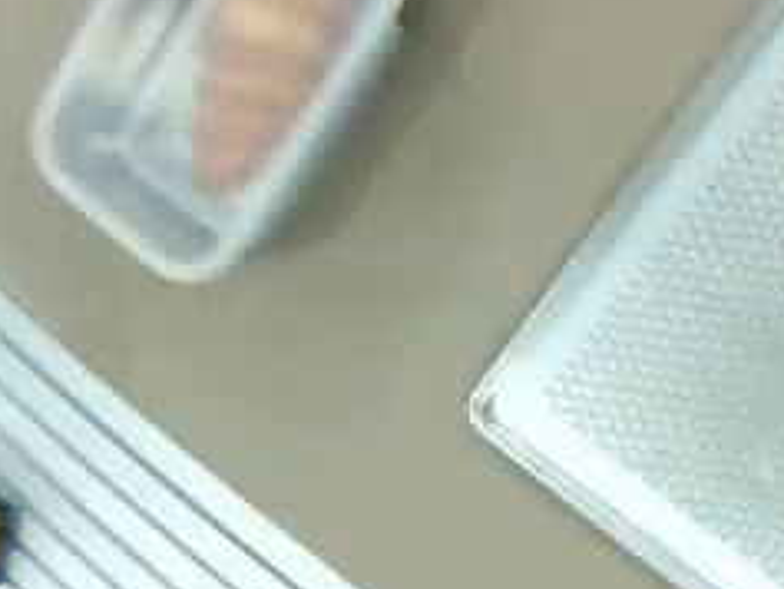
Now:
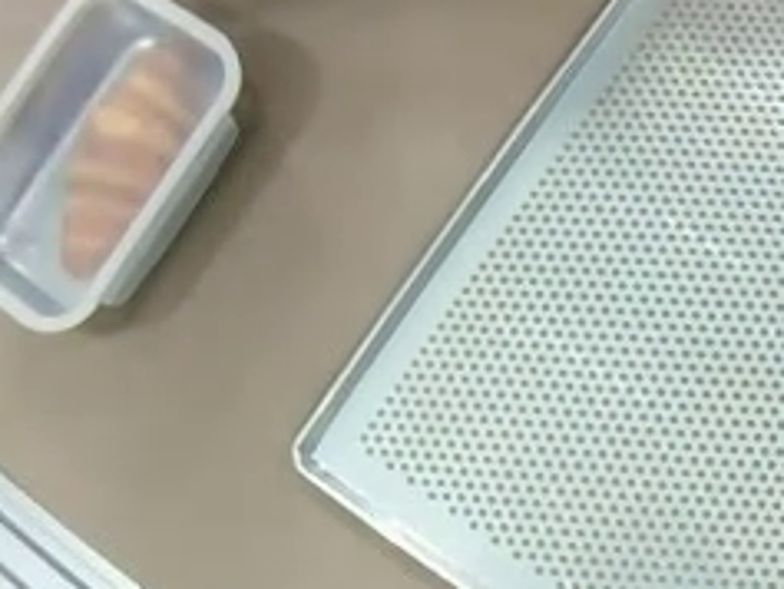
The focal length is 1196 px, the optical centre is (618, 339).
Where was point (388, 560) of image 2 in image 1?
[580, 531]
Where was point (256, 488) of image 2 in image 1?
[428, 441]
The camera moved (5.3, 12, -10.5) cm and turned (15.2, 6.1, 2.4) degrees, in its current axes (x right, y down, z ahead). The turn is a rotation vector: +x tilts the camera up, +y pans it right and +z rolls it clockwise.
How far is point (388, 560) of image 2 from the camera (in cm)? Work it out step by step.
Match in image 1: (580, 531)
Lens distortion: small
Corrected for the turn = (580, 531) rotated by (-15.2, -6.1, -2.4) degrees = (458, 888)
Shift in y = 888 - 560 = 328 px
Pixels from centre = 888 - 339 = 549 px
Depth = (focal length × move down - pixels from centre × move ahead) / shift = (1196 × 12 - 549 × (-10.5)) / 328 = (14352 - (-5764.5)) / 328 = 20116.5 / 328 = 61.3 cm
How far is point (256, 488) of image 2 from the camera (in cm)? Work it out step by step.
Match in image 1: (428, 441)
Lens distortion: too large to triangulate
Estimated depth ≈ 63.4 cm
